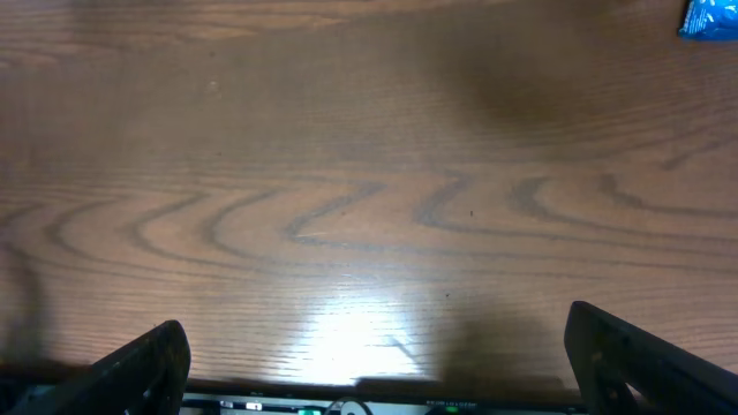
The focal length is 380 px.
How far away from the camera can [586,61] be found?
353 mm

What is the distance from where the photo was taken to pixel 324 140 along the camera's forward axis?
394 millimetres

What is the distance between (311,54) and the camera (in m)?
0.404

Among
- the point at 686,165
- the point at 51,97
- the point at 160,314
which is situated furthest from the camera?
the point at 51,97

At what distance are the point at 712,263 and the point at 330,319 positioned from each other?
1.141ft

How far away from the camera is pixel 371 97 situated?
388 millimetres

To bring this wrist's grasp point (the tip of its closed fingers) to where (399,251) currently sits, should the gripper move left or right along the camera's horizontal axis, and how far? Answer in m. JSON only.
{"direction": "right", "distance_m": 0.034}

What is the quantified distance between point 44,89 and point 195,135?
0.225m

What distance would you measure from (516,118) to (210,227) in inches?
13.32

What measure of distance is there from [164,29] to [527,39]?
0.407 m

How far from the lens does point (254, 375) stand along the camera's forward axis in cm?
39.0

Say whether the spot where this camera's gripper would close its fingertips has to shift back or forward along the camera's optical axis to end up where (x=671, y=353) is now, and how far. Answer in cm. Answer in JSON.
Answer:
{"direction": "back", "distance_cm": 2.8}

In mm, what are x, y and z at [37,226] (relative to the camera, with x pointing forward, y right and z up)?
(452, -401, -25)

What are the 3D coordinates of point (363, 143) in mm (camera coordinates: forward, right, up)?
(386, -2, 64)

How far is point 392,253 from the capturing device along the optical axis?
1.224 ft

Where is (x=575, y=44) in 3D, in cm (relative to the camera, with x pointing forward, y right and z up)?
(35.6, 20.2, 15.5)

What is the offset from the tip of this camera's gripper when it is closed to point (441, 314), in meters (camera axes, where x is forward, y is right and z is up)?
(0.266, 0.073, -0.070)

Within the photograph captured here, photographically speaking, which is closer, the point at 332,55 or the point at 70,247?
the point at 332,55

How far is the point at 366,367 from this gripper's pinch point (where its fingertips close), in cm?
30.2

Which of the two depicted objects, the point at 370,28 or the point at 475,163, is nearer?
the point at 475,163

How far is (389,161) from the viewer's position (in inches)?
14.96

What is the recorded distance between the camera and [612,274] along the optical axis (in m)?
0.335

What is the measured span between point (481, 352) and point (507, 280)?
2.83 inches

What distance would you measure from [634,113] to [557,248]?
143mm

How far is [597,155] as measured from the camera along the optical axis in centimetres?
34.5

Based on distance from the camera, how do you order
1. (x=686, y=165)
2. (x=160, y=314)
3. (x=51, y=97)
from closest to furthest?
(x=686, y=165)
(x=160, y=314)
(x=51, y=97)

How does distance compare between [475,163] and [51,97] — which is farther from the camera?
[51,97]
